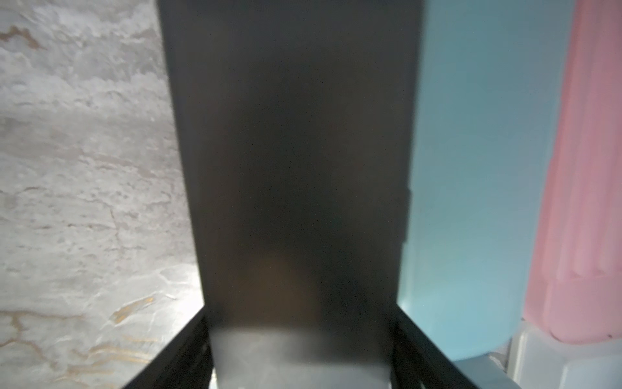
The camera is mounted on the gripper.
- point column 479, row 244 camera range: 10.8 cm
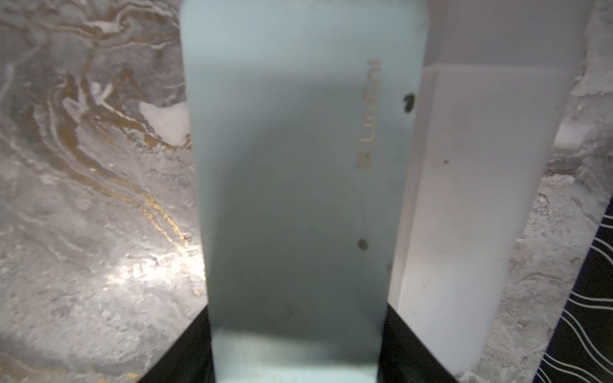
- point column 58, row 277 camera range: 10.1 cm
